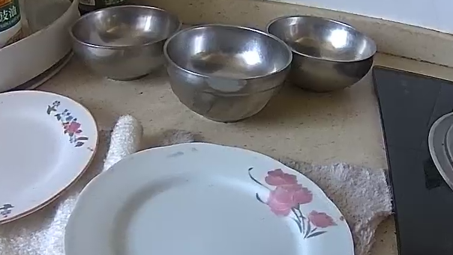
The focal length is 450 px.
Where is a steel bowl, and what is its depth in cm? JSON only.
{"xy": [199, 58], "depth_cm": 40.6}
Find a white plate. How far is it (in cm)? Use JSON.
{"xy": [209, 253], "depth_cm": 26.4}
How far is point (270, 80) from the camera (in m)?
0.349
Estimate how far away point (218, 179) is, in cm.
31.4
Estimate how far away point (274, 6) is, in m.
0.538
